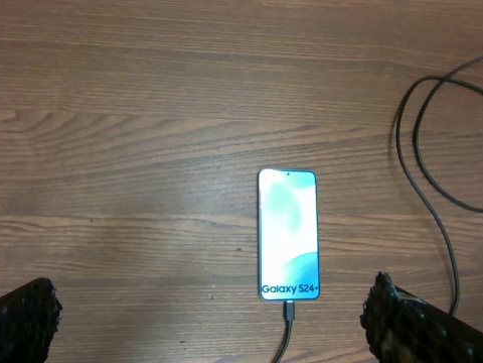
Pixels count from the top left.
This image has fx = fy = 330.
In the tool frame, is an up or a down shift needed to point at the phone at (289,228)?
Down
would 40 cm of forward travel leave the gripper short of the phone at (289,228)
Nope
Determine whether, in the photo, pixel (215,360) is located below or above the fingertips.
Below
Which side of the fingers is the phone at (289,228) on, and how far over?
Right: 8.9 cm
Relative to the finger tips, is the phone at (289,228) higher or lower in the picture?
Higher
